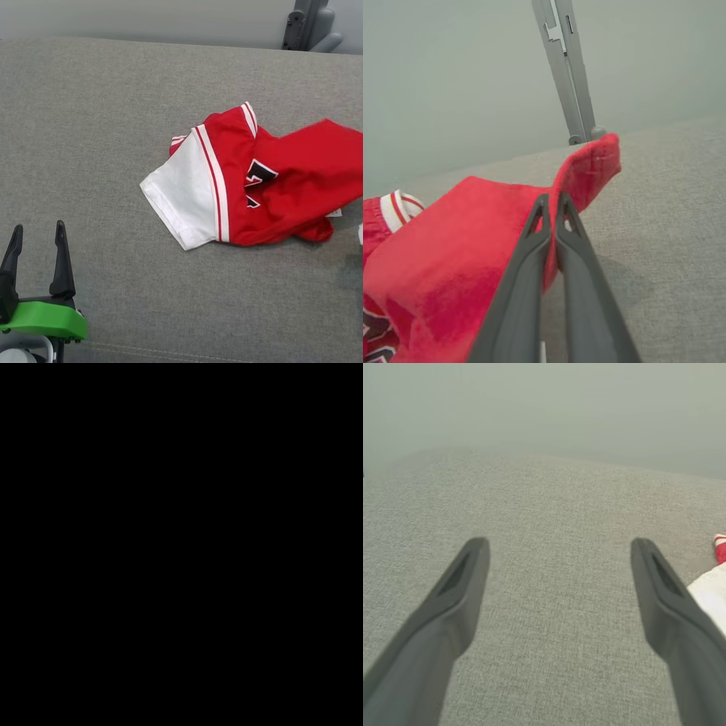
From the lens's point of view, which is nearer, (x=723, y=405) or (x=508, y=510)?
(x=508, y=510)

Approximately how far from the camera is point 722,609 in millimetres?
239

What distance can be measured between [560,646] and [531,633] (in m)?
0.02

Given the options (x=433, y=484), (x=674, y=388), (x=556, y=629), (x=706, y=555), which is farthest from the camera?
(x=674, y=388)

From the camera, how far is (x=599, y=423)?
685 mm

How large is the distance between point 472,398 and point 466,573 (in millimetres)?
679

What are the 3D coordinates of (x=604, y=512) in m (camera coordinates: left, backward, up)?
(-0.058, -0.339, 0.030)

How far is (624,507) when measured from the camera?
348 millimetres

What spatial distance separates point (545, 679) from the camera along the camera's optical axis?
202 millimetres

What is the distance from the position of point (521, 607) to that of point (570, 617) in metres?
0.03

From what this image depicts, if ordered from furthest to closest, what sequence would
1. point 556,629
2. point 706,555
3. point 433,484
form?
point 433,484 > point 706,555 > point 556,629

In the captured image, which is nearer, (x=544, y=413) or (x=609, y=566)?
(x=609, y=566)

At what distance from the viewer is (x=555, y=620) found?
233 mm

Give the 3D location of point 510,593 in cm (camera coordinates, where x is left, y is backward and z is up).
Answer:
(2.3, -24.9, -3.4)

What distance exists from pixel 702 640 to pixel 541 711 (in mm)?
136

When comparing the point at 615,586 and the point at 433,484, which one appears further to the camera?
the point at 433,484

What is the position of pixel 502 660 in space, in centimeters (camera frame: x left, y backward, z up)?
(2.4, -20.9, -6.8)

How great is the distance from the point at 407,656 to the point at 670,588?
6.4 cm

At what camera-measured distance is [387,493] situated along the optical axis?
0.36 m

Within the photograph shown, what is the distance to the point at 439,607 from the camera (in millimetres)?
83

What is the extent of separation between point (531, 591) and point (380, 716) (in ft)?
0.63

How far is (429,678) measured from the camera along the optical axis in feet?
0.23

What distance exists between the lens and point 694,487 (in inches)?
15.52
